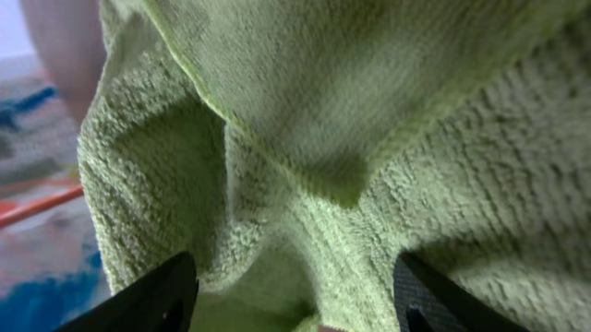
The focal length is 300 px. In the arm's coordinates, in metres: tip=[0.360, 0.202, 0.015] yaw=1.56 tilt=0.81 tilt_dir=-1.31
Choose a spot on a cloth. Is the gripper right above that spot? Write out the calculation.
Cloth: pixel (320, 135)
Where the gripper would land: (339, 234)
Error right in the picture ~ -0.010 m
Error up in the picture ~ 0.038 m
Picture right, in the arm's axes = (cos(yaw), sin(yaw)) = (cos(1.56), sin(1.56)) = (0.011, 1.000)
Picture up, in the arm's axes = (-sin(yaw), cos(yaw)) = (-1.000, 0.011)
Move = error right * picture right + error up * picture up = -0.010 * (0.011, 1.000) + 0.038 * (-1.000, 0.011) = (-0.038, -0.010) m
New position = tip + move = (0.360, 0.202) + (-0.038, -0.010) = (0.322, 0.192) m
Distance to move = sqrt((-0.038)**2 + (-0.010)**2) = 0.039 m
Lined up (within 0.02 m)? 0.039 >= 0.02, so no
